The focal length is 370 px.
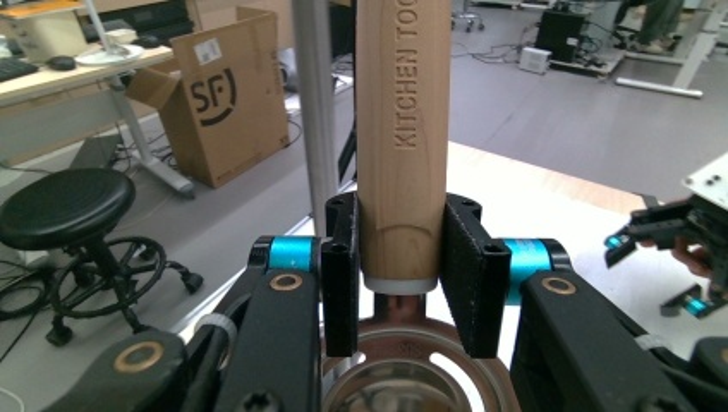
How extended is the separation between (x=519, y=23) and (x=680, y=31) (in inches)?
54.59

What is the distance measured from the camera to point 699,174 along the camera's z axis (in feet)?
1.174

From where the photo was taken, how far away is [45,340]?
114.4 cm

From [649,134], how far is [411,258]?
8.591 feet

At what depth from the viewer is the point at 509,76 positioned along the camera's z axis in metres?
2.824

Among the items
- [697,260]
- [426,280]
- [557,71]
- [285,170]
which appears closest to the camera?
[426,280]

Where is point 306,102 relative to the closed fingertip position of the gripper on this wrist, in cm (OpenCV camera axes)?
(-4.1, -6.4, 8.9)

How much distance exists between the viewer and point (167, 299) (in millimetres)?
1260

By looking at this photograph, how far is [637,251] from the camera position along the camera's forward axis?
524 mm

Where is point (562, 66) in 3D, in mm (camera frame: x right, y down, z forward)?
(1537, -1089, 2877)

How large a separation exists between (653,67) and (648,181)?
177.1 cm

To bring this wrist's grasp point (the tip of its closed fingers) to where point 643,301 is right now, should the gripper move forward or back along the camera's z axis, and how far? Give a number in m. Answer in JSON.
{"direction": "forward", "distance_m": 0.346}

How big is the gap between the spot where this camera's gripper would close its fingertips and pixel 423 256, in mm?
19

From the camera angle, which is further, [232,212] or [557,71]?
[557,71]

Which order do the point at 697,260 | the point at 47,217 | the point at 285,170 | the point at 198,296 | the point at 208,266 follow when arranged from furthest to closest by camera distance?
the point at 285,170 → the point at 208,266 → the point at 198,296 → the point at 47,217 → the point at 697,260

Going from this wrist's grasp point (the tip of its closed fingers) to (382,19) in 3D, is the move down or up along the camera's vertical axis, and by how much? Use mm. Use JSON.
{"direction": "up", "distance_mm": 50}

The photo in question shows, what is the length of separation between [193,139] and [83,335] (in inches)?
32.86

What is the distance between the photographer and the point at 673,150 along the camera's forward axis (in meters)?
1.975

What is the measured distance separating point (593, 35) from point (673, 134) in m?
1.184

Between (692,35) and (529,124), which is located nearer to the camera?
(529,124)

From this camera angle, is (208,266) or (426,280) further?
(208,266)

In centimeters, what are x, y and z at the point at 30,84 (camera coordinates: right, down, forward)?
(-102.1, -37.0, 113.0)

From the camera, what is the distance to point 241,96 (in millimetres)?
1681

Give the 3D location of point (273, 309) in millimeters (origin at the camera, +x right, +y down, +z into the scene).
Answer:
(-15, 17, 61)

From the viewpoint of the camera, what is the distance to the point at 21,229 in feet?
2.843

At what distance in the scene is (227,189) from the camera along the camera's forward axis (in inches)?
68.43

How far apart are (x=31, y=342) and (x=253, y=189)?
0.928 m
